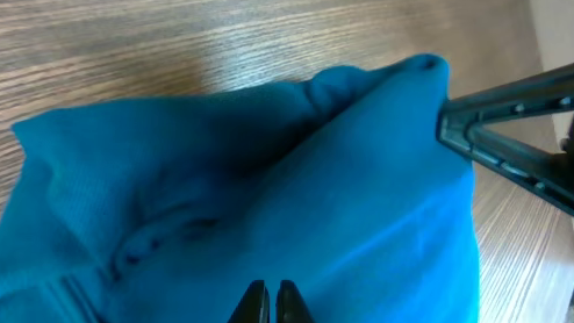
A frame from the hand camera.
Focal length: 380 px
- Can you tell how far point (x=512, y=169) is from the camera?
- Point (x=512, y=169) is at a depth of 0.165 m.
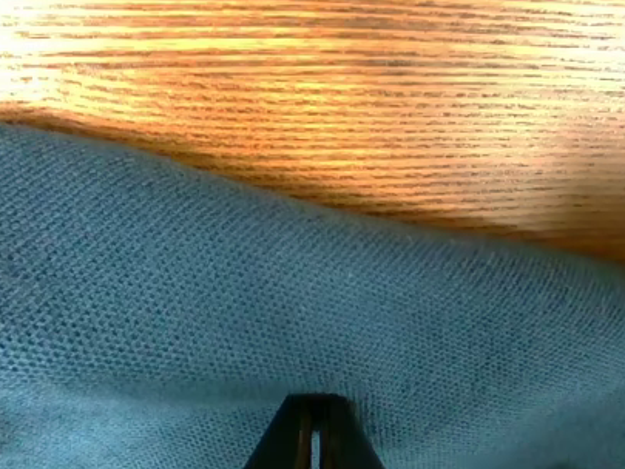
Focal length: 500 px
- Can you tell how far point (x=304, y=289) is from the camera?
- Point (x=304, y=289) is at a depth of 0.090 m.
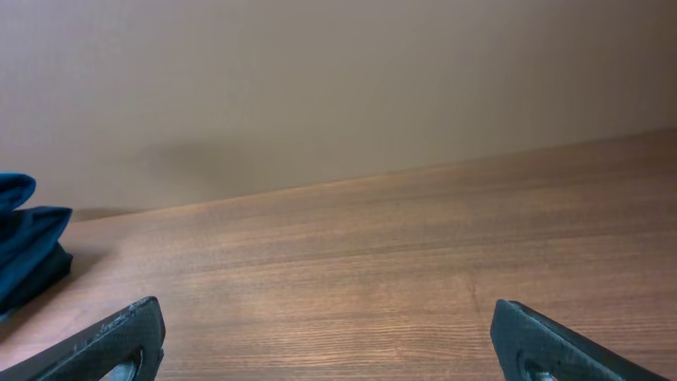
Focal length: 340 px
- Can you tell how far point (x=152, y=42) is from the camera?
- Point (x=152, y=42) is at a depth of 0.542 m.
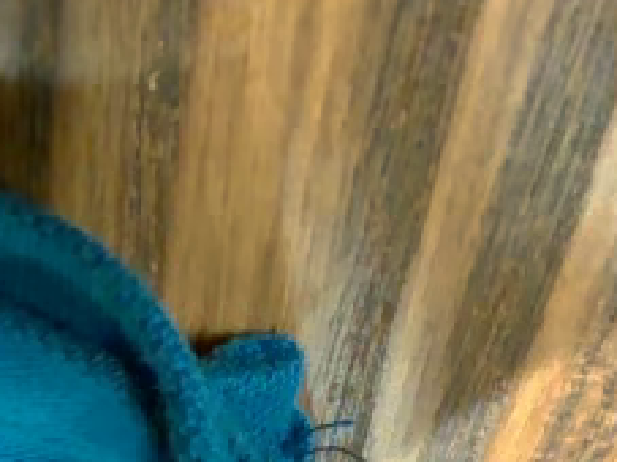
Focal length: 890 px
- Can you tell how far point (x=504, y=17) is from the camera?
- Point (x=504, y=17) is at a depth of 0.069 m.
